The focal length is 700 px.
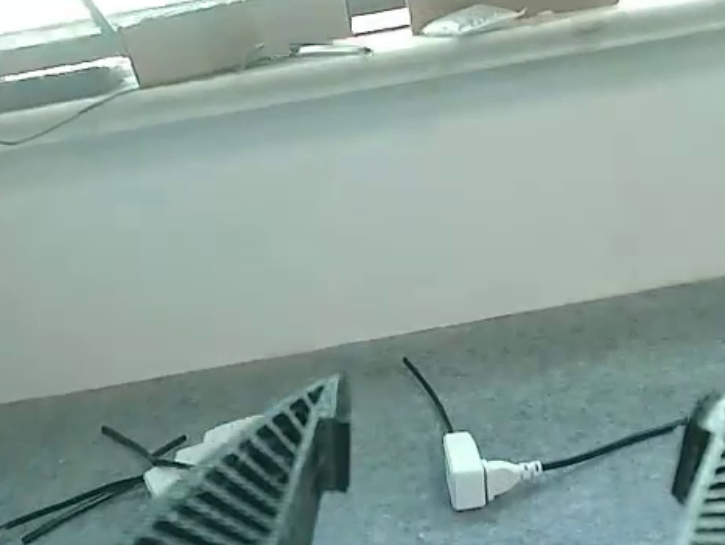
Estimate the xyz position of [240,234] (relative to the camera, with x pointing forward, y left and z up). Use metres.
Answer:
(0.610, 0.105, 0.033)

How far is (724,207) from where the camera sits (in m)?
0.599

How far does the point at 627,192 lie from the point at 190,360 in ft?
1.377

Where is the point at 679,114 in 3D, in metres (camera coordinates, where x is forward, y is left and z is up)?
(0.566, -0.262, 0.131)

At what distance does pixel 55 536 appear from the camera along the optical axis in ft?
1.557

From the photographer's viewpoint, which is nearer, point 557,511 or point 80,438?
point 557,511

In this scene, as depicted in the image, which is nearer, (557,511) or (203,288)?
(557,511)

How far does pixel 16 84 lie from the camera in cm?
57.4

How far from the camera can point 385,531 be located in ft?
1.332

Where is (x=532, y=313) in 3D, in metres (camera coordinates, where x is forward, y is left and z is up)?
(0.565, -0.139, -0.034)

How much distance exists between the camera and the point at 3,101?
0.577 metres

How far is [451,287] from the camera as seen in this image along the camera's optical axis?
0.630 meters

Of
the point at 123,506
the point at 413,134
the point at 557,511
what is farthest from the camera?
the point at 413,134

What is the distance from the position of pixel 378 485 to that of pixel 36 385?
1.271 feet

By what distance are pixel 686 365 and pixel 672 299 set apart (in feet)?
0.274

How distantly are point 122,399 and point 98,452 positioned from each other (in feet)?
0.216

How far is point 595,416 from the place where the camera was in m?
0.446

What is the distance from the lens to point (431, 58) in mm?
541

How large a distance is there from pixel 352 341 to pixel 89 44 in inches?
13.06

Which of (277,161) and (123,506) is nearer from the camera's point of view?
(123,506)

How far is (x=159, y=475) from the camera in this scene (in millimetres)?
471

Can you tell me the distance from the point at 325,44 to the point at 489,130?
150mm

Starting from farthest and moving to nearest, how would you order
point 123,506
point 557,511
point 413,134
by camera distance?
point 413,134 → point 123,506 → point 557,511
